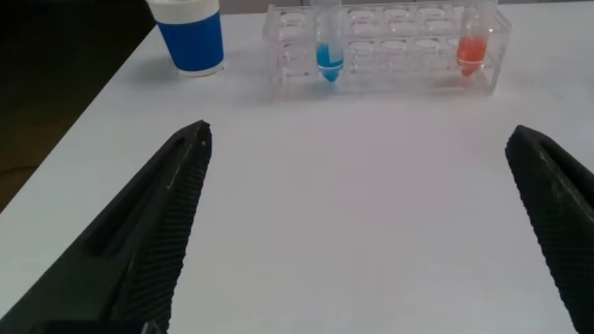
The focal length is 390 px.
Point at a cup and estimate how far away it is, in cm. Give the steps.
Position in the image: (200, 47)
Edges: (160, 30), (220, 25)
Span in the image = sqrt((220 - 160)^2 + (30 - 25)^2) = 60 px
True span: about 6.5 cm
Distance = focal length * true span / span in the image = 390 * 6.5 / 60 = 42.2 cm
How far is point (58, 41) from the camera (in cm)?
233.6
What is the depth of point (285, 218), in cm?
29.9
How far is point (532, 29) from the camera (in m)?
0.526
